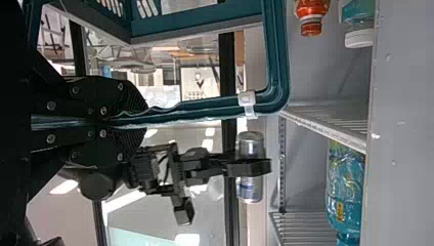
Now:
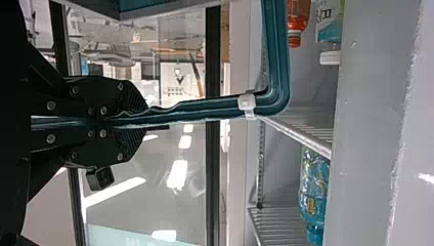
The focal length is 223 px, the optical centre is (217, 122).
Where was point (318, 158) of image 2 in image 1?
[348, 155]
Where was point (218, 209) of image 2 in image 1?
[238, 214]
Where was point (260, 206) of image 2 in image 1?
[283, 210]
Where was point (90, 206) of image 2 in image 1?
[111, 211]
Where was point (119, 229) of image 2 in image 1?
[139, 233]
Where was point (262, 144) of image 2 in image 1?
[283, 143]
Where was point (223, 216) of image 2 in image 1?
[244, 221]
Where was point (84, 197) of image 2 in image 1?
[105, 202]
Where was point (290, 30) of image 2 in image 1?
[309, 16]
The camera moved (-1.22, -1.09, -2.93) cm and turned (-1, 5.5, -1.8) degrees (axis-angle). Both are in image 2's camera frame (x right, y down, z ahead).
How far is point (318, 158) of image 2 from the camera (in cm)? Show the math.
In image 1: (348, 155)
Lens distortion: small
Corrected for the turn = (348, 155) rotated by (1, -5.5, 1.8) degrees = (319, 153)
Parallax in y = 153 - 158 = -5 px, too small to triangulate
Depth by eye: about 34.8 cm
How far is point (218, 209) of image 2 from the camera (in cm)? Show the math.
In image 1: (238, 214)
Lens distortion: small
Corrected for the turn = (238, 214) rotated by (1, -5.5, 1.8) degrees = (214, 209)
Parallax in x = 214 - 218 = -4 px, too small to triangulate
Depth by eye: about 64.7 cm
